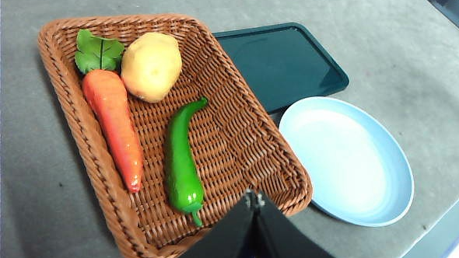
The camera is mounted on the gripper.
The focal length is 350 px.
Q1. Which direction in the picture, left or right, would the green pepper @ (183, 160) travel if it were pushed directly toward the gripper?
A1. right

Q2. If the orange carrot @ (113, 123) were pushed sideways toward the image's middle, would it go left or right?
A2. right

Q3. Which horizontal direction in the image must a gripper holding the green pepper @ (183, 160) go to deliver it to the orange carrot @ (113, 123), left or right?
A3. left

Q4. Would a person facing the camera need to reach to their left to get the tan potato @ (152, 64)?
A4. no

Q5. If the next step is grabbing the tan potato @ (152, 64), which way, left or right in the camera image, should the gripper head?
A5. left

